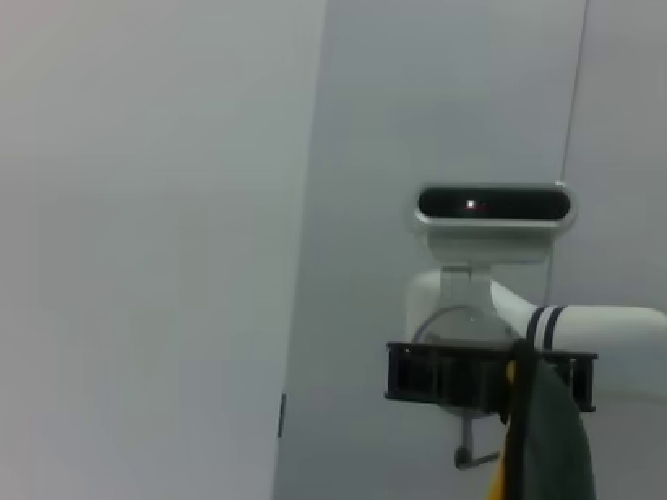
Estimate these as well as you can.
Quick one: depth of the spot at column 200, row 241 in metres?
approx. 0.91 m
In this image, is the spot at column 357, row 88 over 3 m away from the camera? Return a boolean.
false
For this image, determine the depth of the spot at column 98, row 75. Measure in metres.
approx. 0.90 m
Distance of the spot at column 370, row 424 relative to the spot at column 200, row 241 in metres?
approx. 0.61 m
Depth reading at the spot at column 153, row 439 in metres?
approx. 0.93 m
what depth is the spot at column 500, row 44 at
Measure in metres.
approx. 1.40 m
